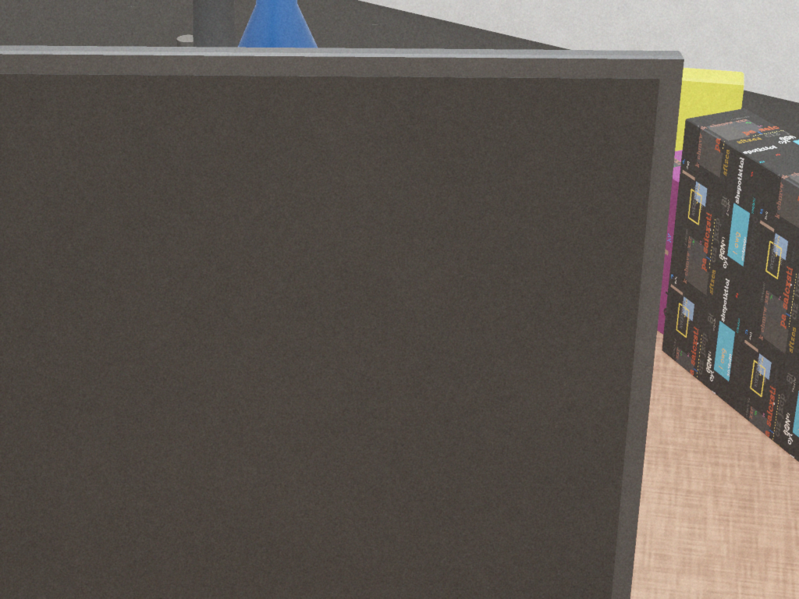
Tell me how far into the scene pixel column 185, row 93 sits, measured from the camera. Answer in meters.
It's about 0.654 m away.
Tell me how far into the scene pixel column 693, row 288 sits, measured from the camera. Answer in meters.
It's about 1.246 m away.
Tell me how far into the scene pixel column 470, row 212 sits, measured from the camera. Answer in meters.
It's about 0.680 m away.
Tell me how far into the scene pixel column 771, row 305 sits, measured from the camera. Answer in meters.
It's about 1.160 m away.
